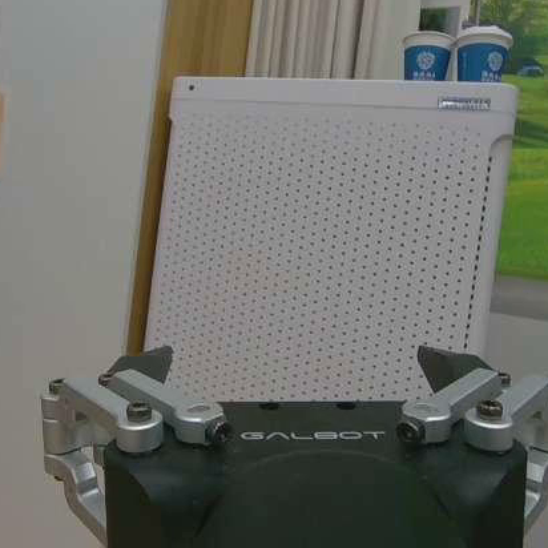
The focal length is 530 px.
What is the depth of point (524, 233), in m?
1.14
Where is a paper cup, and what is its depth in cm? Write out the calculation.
Location: (424, 49)
Edges: (405, 55), (450, 55)
Size in pixels = 450 − 405 = 45 px
Actual size ≈ 7.3 cm
Depth = focal length × actual size ÷ size in pixels = 530 × 7.3 ÷ 45 = 86.0 cm
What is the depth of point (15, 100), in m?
1.00
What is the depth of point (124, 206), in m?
0.92
